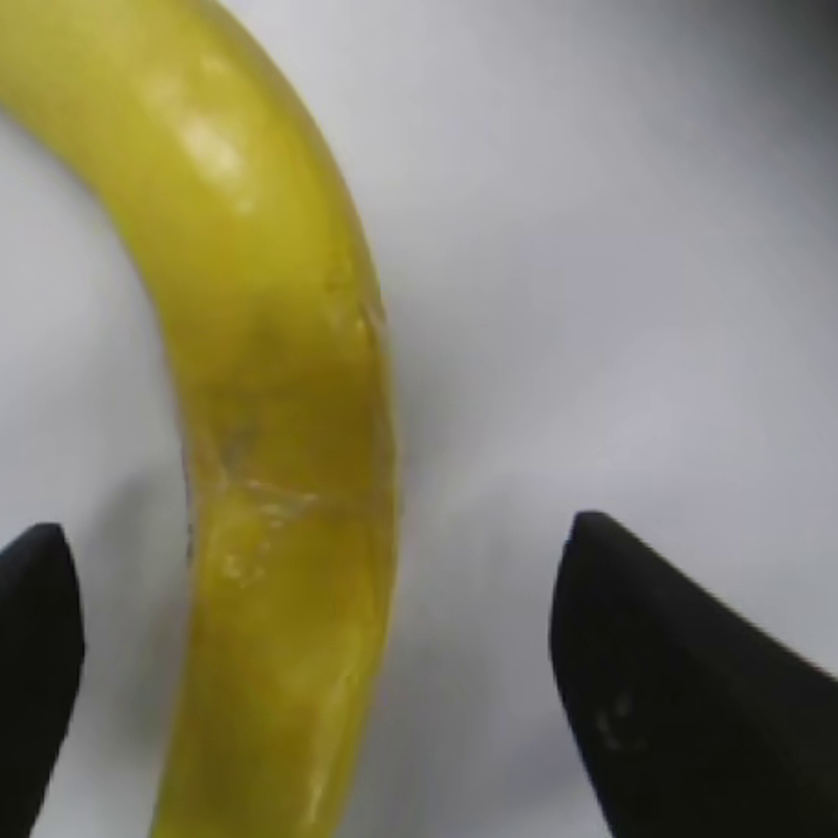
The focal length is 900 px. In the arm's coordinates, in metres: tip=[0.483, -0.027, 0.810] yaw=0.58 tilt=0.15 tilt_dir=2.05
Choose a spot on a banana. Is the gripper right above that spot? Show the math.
Banana: pixel (276, 423)
Where the gripper would land: (322, 567)
Offset right in the image ≈ -0.007 m
Offset up in the image ≈ 0.021 m
Image right, in the arm's axes = (cos(yaw), sin(yaw)) = (cos(0.58), sin(0.58)) = (0.836, 0.548)
Image up, in the arm's axes = (-sin(yaw), cos(yaw)) = (-0.548, 0.836)
Move = offset right × image right + offset up × image up = -0.007 × (0.836, 0.548) + 0.021 × (-0.548, 0.836) = (-0.017, 0.014) m
Goal = tip + move = (0.483, -0.027) + (-0.017, 0.014) = (0.466, -0.013) m
Distance to move = √((-0.017)² + 0.014²) = 0.022 m
Lined up (within 0.02 m)? 0.022 ≥ 0.02, so no
